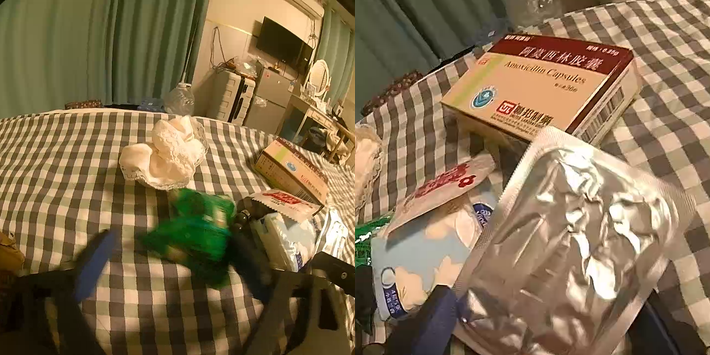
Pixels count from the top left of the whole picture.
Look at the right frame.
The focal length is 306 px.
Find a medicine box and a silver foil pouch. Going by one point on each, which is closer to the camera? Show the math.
Medicine box: pixel (540, 86), depth ≈ 14.9 cm
Silver foil pouch: pixel (571, 254), depth ≈ 10.5 cm
Comparison: 10.5 < 14.9
Closer to the camera: silver foil pouch
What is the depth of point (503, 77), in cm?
16.5
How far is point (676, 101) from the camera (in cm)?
14.4
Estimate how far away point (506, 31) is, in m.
1.208
